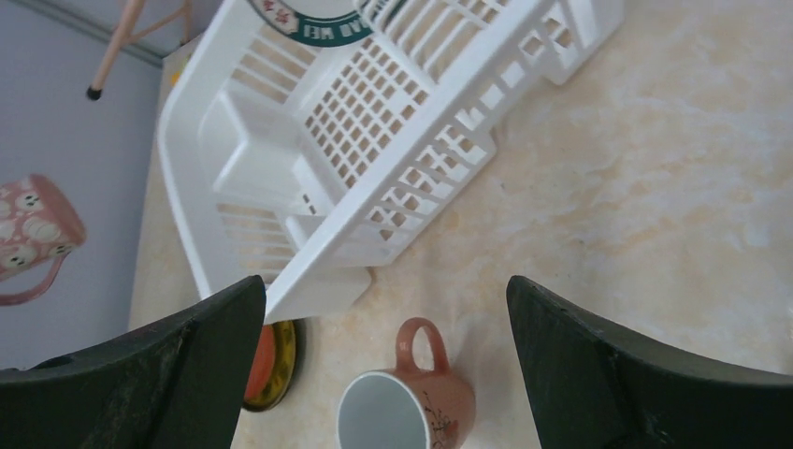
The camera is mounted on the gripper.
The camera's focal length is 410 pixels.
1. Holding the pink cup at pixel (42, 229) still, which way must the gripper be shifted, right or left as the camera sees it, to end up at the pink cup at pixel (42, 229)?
left
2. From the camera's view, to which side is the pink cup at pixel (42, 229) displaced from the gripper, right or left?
left
